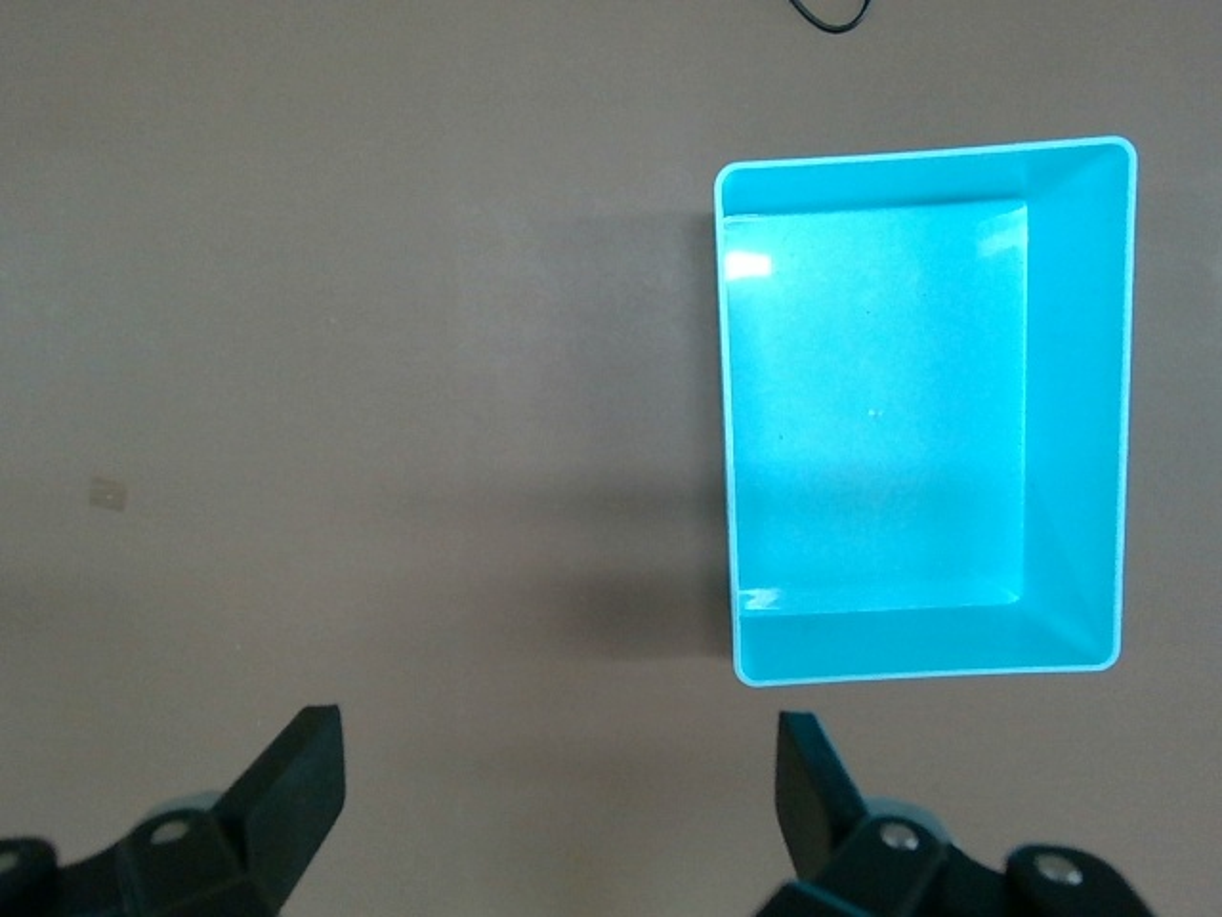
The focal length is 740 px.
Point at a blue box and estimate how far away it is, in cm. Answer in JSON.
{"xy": [927, 306], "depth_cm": 52.8}
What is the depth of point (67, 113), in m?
0.54
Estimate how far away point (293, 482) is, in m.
0.56
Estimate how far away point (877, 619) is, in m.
0.54
